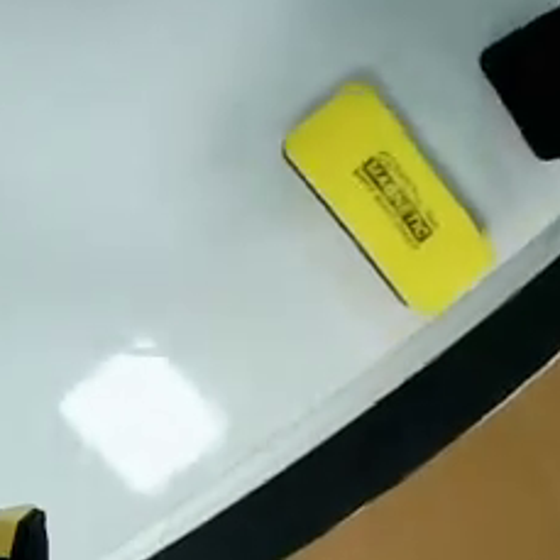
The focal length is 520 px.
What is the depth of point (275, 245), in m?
0.25
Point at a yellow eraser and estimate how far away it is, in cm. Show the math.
Location: (355, 152)
Edges: (319, 109), (466, 289)
Apparent span = sqrt((466 - 319)**2 + (289 - 109)**2) = 232 px
True span ~ 11.0 cm
Depth = focal length * true span / apparent span = 520 * 11.0 / 232 = 24.7 cm
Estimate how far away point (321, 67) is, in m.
0.24
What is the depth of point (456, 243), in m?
0.24
